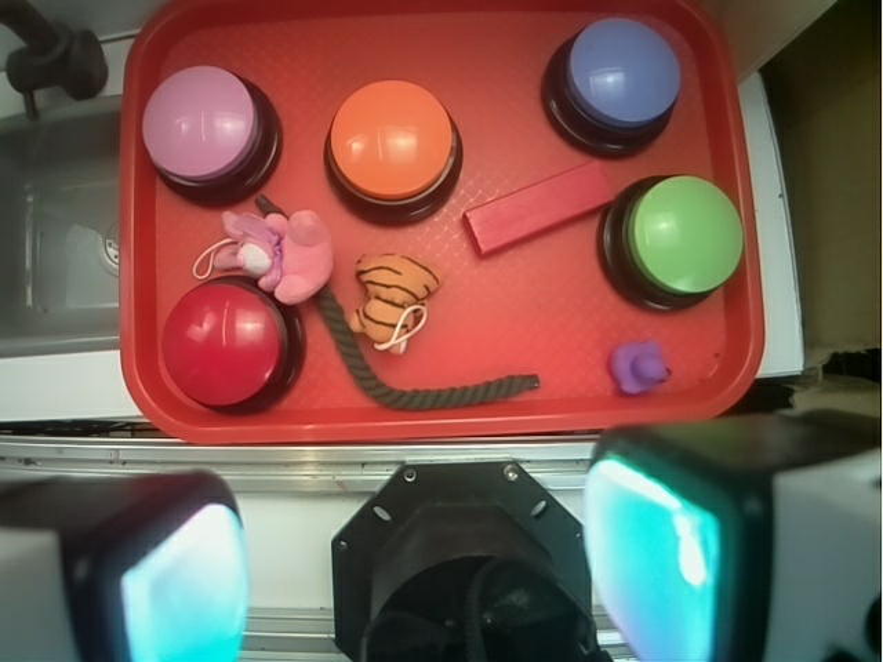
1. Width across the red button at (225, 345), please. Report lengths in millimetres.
70
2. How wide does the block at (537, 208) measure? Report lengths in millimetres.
31
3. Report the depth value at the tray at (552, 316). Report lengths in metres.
0.294
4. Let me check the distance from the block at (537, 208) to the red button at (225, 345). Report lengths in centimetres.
20.5
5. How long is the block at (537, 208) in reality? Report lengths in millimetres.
94
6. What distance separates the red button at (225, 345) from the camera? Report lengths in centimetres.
25.3
